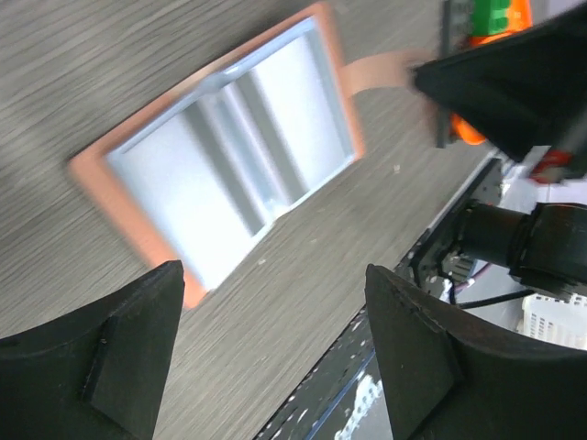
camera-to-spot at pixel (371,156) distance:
32.1 cm
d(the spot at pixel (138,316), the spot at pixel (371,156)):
25.5 cm
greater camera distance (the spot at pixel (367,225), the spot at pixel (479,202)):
The spot at pixel (479,202)
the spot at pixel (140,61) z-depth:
17.7 cm
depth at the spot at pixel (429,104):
36.5 cm
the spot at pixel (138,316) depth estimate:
10.0 cm
